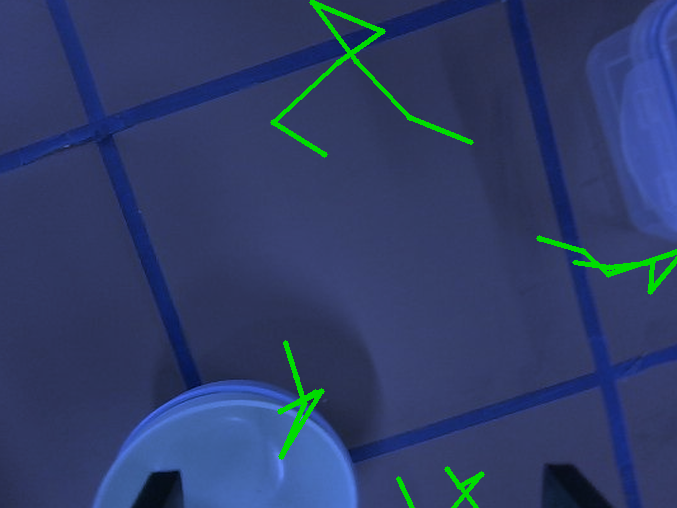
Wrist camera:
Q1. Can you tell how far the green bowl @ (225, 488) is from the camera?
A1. I'd say 0.349 m.

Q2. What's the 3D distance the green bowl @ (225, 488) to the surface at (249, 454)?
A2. 0.026 m

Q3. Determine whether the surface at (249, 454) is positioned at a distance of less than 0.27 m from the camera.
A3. No.

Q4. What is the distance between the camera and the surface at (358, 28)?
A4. I'd say 0.331 m.

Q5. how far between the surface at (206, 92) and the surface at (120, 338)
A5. Approximately 0.154 m.

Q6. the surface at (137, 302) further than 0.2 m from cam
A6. Yes.

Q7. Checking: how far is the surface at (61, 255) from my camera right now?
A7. Maybe 0.339 m.

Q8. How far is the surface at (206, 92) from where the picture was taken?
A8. 0.331 m from the camera.

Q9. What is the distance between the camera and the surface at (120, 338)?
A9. The depth is 0.349 m.

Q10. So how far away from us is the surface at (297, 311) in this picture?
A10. About 0.354 m from the camera.

